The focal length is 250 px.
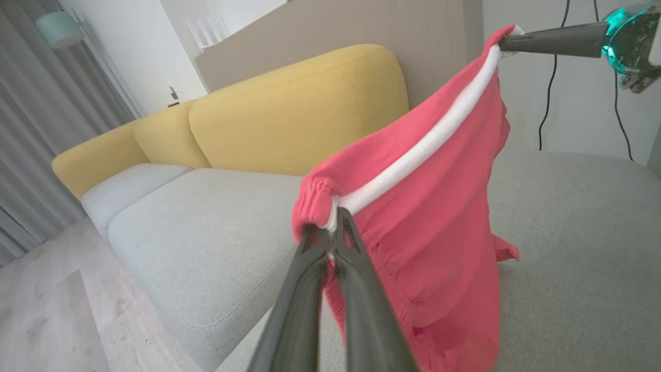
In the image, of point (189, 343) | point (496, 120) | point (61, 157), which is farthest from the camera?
point (61, 157)

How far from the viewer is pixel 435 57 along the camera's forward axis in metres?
0.760

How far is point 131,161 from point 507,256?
270.4cm

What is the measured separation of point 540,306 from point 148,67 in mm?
2606

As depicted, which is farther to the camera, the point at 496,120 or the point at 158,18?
the point at 158,18

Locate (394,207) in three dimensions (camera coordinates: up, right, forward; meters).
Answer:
(-0.006, 0.035, 0.139)

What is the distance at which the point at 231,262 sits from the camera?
0.583m

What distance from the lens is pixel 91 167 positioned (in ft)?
6.467

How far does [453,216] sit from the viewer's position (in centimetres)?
17.1

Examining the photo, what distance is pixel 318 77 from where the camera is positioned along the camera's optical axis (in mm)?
721

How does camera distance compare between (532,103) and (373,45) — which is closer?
(373,45)

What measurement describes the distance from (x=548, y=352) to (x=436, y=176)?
0.856ft

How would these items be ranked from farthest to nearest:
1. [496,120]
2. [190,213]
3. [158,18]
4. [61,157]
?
1. [61,157]
2. [158,18]
3. [190,213]
4. [496,120]

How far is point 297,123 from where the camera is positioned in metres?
0.823

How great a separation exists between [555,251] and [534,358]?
0.167m

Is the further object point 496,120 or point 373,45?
point 373,45

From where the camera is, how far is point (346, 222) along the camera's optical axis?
95mm

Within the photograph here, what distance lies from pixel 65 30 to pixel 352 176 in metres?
3.221

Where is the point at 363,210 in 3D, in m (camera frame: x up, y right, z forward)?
(-0.006, 0.016, 0.128)

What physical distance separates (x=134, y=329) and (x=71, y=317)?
0.544 meters

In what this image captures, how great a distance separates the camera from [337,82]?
0.680 meters

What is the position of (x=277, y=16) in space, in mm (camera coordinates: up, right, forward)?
(735, -218, 1003)

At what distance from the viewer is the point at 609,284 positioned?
0.968ft
